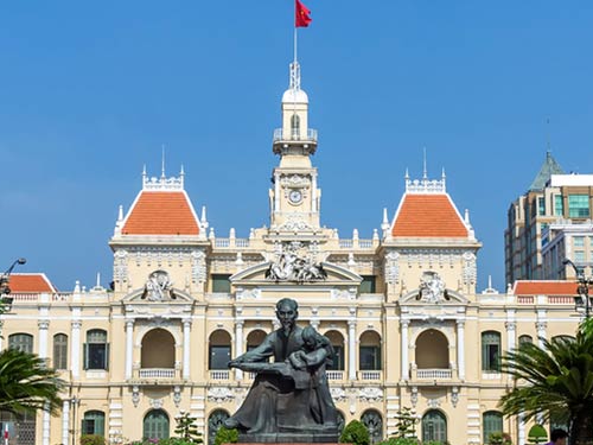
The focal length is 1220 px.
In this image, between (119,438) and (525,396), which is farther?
(119,438)

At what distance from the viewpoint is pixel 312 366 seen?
24858 millimetres

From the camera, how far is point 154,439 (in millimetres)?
76352

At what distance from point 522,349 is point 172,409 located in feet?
155

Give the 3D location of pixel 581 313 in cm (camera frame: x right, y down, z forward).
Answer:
(1767, 566, 7574)

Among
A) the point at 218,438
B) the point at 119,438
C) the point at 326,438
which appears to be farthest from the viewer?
the point at 119,438

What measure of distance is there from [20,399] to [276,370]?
14773 millimetres

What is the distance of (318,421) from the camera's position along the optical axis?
974 inches

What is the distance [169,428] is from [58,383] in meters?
40.0

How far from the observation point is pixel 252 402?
24895 millimetres

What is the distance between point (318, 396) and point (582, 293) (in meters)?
28.4

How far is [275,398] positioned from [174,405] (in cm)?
5598

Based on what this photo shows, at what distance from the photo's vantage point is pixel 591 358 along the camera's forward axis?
33.5 metres

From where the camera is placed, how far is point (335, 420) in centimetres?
2482

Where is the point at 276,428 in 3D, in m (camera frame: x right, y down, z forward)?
(-0.39, 4.15, 24.63)

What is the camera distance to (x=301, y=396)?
81.6ft

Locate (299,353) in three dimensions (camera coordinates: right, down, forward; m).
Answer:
(0.06, 2.67, 25.08)

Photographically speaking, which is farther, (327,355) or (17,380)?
(17,380)

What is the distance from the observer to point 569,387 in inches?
1309

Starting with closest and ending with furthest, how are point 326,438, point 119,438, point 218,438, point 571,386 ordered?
point 326,438 → point 571,386 → point 218,438 → point 119,438

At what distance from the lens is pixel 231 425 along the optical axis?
25.0 meters

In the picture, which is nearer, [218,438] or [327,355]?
[327,355]

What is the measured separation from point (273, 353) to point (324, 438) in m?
2.23
